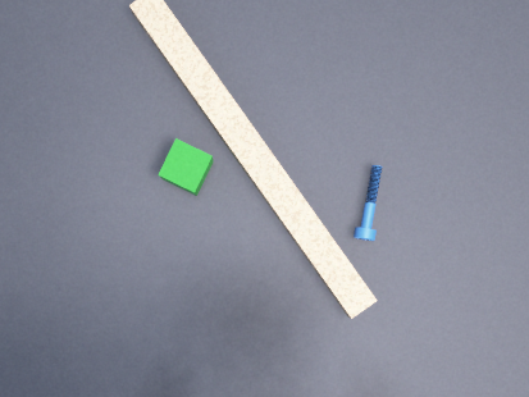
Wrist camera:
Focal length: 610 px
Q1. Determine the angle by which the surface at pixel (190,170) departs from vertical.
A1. ~90 deg

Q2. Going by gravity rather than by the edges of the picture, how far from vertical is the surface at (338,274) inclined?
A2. ~90 deg

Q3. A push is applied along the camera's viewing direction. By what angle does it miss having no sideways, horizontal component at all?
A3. ~6 deg

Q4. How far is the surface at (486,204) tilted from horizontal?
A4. ~0 deg

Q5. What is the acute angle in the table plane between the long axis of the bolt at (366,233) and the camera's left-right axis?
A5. ~80 deg

